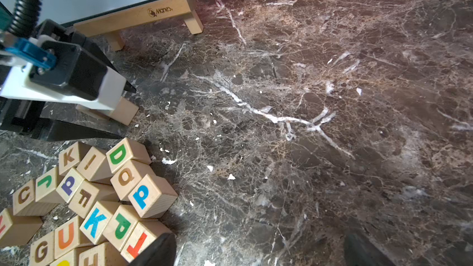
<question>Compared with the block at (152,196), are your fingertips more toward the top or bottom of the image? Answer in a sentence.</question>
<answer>The fingertips are closer to the bottom edge than the block at (152,196).</answer>
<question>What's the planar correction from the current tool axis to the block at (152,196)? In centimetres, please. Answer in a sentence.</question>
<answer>It's 10.5 centimetres to the left and 4.6 centimetres down.</answer>
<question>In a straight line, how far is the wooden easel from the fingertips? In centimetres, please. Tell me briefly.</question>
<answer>Something like 28.1 centimetres.</answer>
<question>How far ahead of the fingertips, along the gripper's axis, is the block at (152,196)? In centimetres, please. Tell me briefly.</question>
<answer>7.7 centimetres.</answer>
